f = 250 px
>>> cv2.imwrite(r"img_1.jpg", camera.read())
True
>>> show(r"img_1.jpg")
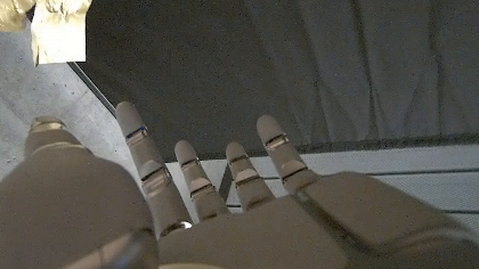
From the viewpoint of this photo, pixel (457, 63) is 54.4 cm away.
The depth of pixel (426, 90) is 58.7 cm.
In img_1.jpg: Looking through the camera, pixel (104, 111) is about 95.5 cm away.
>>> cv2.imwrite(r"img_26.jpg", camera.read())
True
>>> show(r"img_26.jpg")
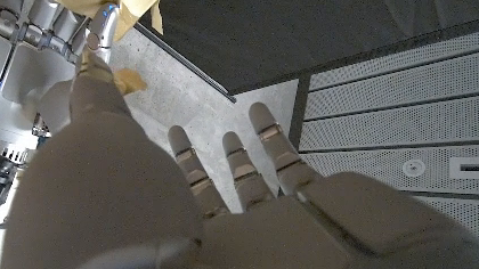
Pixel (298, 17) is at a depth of 71.1 cm.
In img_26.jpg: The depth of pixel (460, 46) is 141.5 cm.
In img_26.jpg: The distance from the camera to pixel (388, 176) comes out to 133.8 cm.
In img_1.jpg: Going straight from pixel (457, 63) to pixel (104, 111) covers 100.6 cm.
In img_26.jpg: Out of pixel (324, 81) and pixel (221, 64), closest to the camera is pixel (221, 64).
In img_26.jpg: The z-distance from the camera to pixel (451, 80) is 136.3 cm.
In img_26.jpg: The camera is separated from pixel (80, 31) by 23.1 cm.
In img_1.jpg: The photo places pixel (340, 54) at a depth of 57.1 cm.
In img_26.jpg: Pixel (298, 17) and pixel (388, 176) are 93.2 cm apart.
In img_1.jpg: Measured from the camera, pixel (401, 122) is 64.5 cm away.
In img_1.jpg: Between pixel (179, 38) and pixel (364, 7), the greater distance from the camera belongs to pixel (179, 38).
